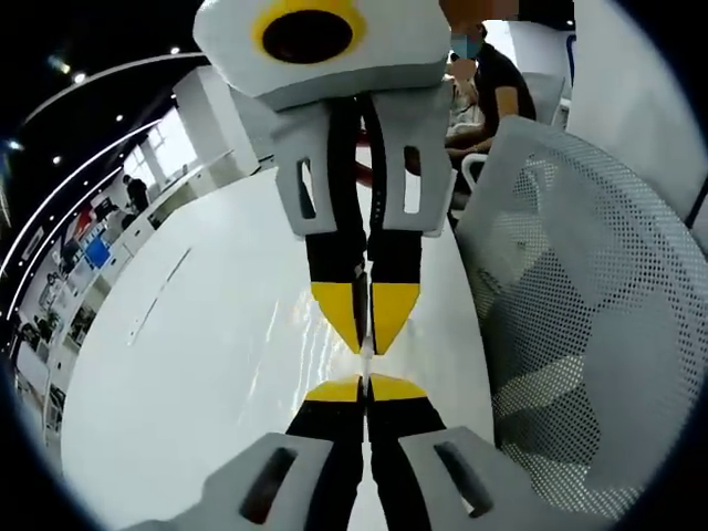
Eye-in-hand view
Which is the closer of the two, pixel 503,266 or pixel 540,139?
pixel 540,139
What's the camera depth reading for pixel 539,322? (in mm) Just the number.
152
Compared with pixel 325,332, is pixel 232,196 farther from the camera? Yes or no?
Yes.
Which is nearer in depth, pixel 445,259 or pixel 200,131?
pixel 445,259
